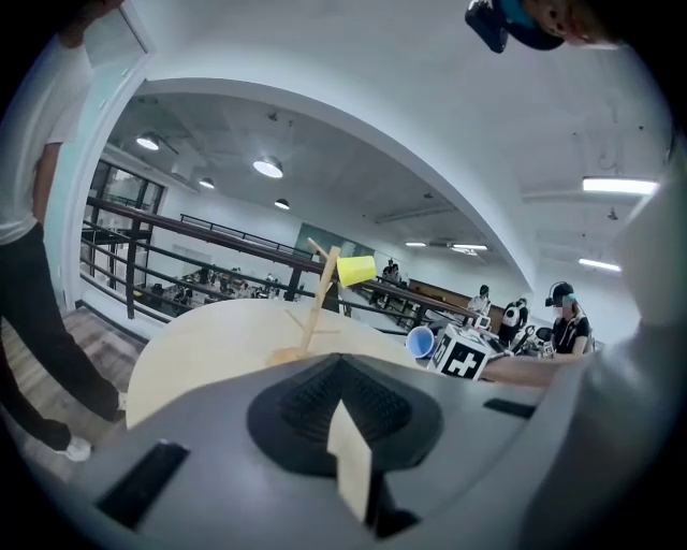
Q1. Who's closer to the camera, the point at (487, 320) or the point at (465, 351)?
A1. the point at (465, 351)

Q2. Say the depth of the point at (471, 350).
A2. 179 millimeters

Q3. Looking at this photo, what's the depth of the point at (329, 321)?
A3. 820 millimeters

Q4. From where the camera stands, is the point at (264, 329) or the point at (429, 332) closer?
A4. the point at (429, 332)

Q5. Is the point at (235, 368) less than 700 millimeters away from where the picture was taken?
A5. yep

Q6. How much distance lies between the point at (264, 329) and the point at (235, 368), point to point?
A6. 223 millimeters

